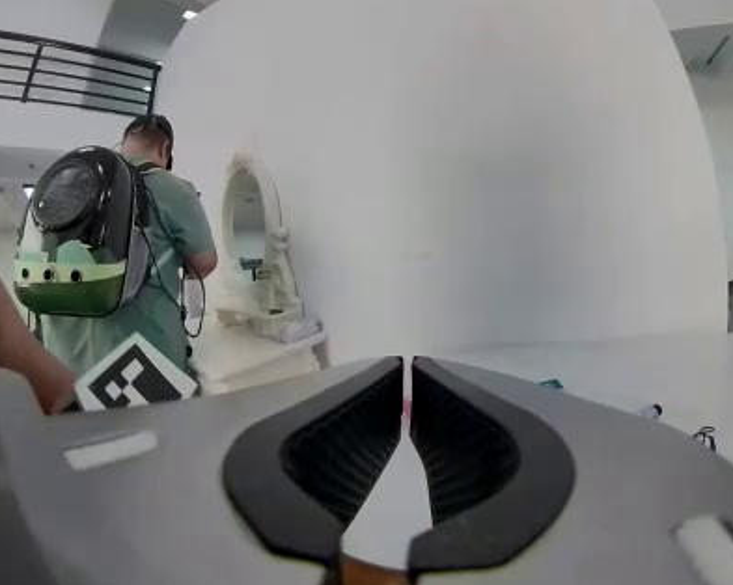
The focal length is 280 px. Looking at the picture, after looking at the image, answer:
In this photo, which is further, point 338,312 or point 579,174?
point 338,312

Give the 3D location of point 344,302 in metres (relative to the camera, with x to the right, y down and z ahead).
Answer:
(-0.082, 0.038, 1.049)

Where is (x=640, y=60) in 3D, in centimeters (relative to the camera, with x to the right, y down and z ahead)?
(62.6, -50.9, 31.9)

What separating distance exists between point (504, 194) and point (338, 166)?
59.1 centimetres

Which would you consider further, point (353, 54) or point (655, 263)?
point (353, 54)

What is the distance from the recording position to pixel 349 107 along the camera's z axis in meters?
0.861

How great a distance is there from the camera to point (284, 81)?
105.1cm

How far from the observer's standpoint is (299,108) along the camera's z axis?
1.018 m

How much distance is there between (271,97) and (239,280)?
93.1 centimetres

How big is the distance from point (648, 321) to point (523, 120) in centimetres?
58.7

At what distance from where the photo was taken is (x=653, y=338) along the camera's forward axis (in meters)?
0.461

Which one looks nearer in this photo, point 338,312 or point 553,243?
point 553,243

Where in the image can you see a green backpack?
(97, 233)

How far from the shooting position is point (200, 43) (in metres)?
1.663

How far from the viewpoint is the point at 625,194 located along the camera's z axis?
446 mm

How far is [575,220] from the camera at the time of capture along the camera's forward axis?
534 millimetres

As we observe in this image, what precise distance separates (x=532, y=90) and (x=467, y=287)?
0.558m

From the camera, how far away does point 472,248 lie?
0.712m
